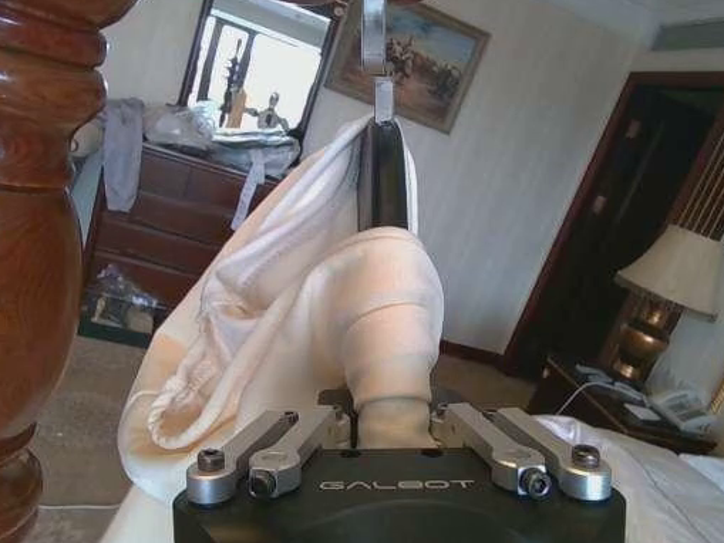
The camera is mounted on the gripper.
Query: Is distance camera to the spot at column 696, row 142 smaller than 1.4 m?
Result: No.
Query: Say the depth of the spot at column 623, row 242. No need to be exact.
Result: 3.6 m.
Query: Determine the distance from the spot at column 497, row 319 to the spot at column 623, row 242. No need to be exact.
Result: 0.9 m.
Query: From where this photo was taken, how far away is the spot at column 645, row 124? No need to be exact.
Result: 3.5 m.
